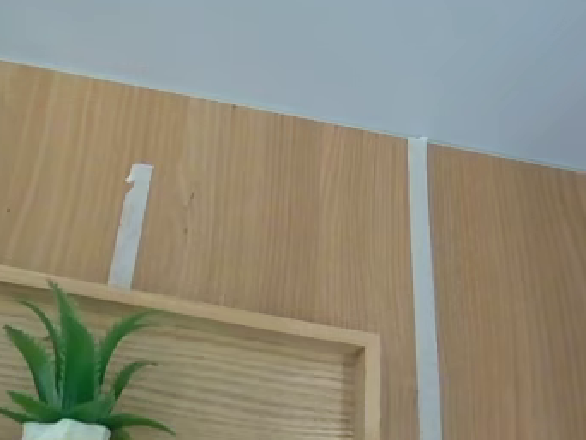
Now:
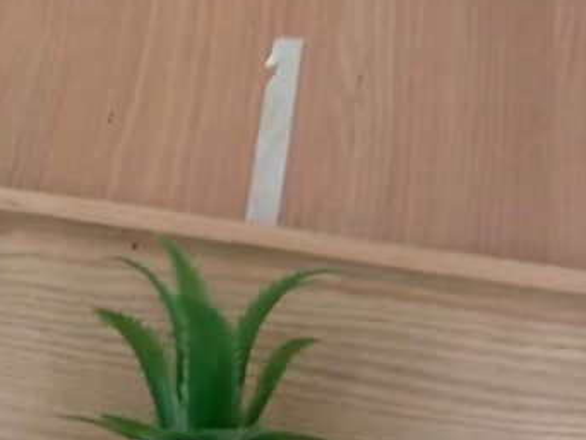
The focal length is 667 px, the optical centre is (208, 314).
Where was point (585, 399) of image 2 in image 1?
[332, 412]
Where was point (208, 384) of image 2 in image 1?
[78, 379]
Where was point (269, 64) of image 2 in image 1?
[128, 181]
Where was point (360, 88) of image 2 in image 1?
[192, 202]
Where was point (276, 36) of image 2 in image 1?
[134, 162]
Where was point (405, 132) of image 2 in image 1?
[221, 234]
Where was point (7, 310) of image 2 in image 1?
out of view
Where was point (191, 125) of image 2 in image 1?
[69, 219]
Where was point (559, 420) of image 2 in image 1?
[316, 425]
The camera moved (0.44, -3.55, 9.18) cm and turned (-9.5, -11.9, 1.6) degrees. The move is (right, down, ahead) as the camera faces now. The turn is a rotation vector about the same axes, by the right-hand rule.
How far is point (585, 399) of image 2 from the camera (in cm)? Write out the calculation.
Same point in image 1: (332, 412)
Lens distortion: small
Without the rotation = (332, 412) rotated by (9.5, 11.9, -1.6) degrees = (483, 297)
Shift in x = 483 - 585 = -102 px
Pixels from centre = 483 - 208 = 275 px
Depth = (focal length * move right - pixels from centre * move ahead) / shift = (667 * 0.44 - 275 * 9.18) / (-102) = (293.48 - 2524.5) / (-102) = -2231.02 / (-102) = 21.9 cm
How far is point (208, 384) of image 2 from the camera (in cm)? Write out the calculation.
Same point in image 1: (78, 379)
Lens distortion: small
Without the rotation = (78, 379) rotated by (9.5, 11.9, -1.6) degrees = (219, 269)
Shift in y = 269 - 384 = -115 px
Pixels from centre = 269 - 314 = -45 px
Depth = (focal length * move down - pixels from centre * move ahead) / shift = (667 * (-3.55) - (-45) * 9.18) / (-115) = (-2367.85 - (-413.1)) / (-115) = -1954.75 / (-115) = 17.0 cm
